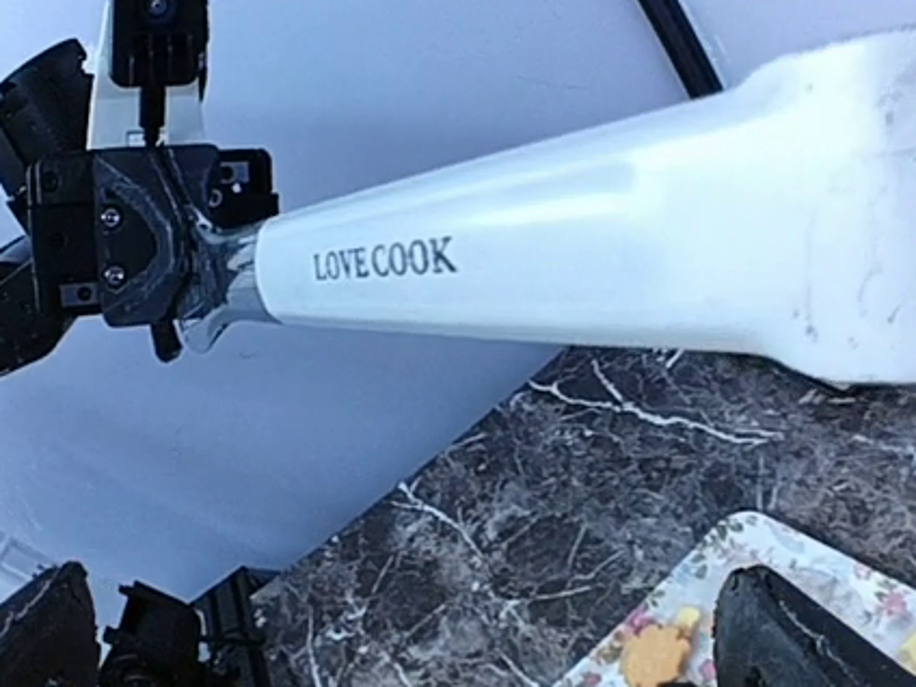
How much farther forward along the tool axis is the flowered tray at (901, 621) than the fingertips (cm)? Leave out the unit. 12
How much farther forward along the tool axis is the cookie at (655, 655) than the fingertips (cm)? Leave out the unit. 17
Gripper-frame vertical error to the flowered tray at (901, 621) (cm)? down by 22
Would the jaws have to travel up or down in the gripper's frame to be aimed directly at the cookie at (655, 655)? down
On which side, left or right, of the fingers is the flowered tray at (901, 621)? right
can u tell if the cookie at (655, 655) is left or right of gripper right
